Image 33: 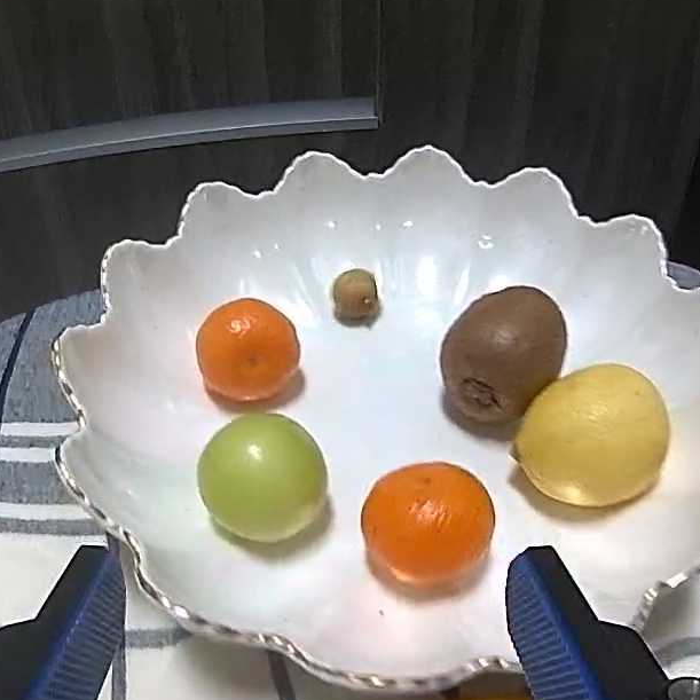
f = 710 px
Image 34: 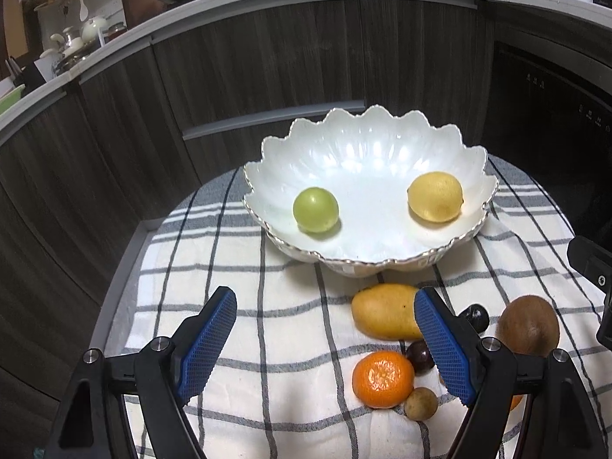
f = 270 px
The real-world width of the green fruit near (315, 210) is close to 1.8 inches.
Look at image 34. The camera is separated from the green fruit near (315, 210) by 10.6 inches.
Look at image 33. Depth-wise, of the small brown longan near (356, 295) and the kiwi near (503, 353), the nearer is the kiwi.
